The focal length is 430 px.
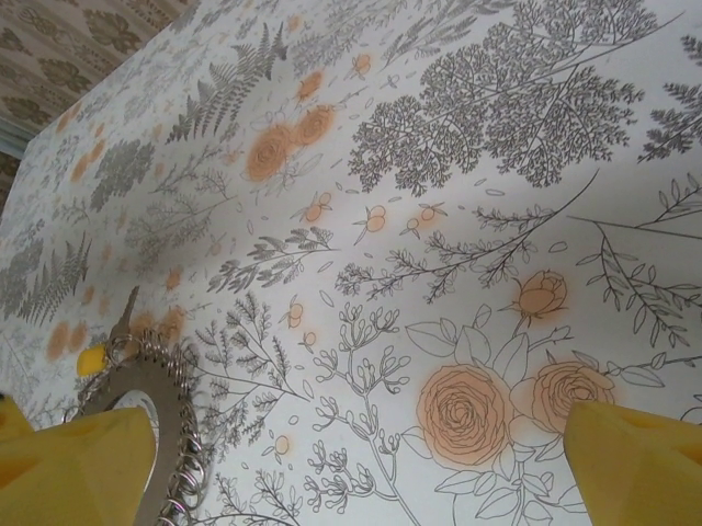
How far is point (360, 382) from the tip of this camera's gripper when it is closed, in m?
0.11

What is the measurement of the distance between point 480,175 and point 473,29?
0.09 metres

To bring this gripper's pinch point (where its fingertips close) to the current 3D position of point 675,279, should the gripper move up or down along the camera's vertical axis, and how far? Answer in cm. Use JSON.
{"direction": "up", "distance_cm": 3.0}

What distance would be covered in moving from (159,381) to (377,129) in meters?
0.21

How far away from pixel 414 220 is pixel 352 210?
4.1cm

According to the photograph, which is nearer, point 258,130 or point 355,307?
point 355,307

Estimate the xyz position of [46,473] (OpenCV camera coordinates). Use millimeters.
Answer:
(-47, 32, 64)

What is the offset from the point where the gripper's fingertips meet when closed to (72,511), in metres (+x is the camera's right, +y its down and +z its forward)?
(-0.047, 0.005, -0.024)

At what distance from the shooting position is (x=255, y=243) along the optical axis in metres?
0.28

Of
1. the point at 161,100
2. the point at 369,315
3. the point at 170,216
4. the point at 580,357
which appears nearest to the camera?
the point at 580,357

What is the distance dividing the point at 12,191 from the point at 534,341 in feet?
2.75

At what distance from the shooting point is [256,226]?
0.29 m

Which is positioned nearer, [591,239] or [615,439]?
[615,439]

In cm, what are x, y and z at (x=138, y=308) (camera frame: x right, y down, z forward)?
(-17.3, 3.7, 34.1)

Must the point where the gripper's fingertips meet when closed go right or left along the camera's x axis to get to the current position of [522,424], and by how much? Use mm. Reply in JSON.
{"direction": "right", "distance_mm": 61}

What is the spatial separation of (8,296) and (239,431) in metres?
0.48

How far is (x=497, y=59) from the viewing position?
21.7cm

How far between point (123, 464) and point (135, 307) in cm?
29.4

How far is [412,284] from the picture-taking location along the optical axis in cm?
20.4

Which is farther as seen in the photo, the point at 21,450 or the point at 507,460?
the point at 507,460

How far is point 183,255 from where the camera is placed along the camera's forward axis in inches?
12.91

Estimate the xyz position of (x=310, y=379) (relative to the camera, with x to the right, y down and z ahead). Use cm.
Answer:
(-2.2, 6.0, 22.0)

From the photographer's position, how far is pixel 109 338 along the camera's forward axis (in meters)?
0.35

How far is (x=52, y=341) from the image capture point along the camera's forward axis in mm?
417

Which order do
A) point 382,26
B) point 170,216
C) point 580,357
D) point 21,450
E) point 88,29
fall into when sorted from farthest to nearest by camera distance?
point 88,29, point 170,216, point 382,26, point 580,357, point 21,450

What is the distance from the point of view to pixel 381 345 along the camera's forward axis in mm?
202

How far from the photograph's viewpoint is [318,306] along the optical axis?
23.3cm
